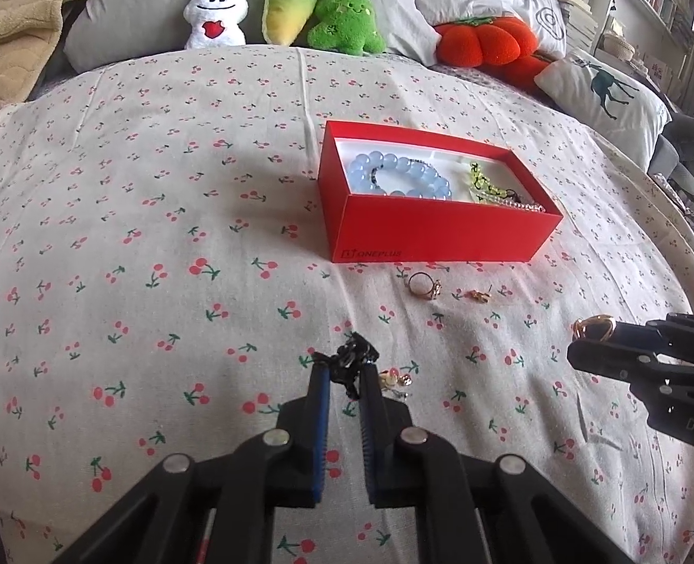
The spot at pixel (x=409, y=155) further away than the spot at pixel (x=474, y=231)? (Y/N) Y
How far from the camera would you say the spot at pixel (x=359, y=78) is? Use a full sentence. Looking through the camera, the spot at pixel (x=359, y=78) is about 0.380 meters away.
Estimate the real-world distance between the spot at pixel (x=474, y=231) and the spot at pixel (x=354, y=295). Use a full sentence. As the crow flies, the spot at pixel (x=474, y=231) to the spot at pixel (x=354, y=295) is 0.095 meters.
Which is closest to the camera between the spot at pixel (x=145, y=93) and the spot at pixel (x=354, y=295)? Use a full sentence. Between the spot at pixel (x=354, y=295) and the spot at pixel (x=145, y=93), the nearer to the camera turns out to be the spot at pixel (x=354, y=295).
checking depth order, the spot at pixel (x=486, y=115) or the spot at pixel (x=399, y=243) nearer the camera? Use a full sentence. Weighing the spot at pixel (x=486, y=115) against the spot at pixel (x=399, y=243) for camera distance, the nearer is the spot at pixel (x=399, y=243).
